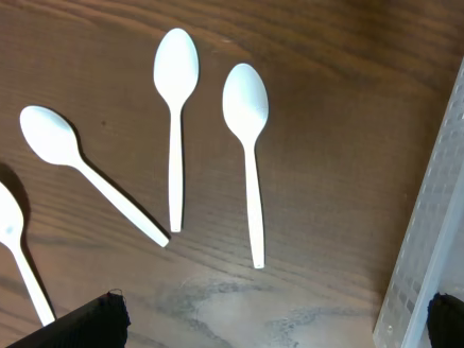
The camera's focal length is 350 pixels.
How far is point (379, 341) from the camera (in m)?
0.269
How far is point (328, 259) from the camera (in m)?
0.286
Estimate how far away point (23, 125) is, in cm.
28.9
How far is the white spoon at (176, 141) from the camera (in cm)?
29.1
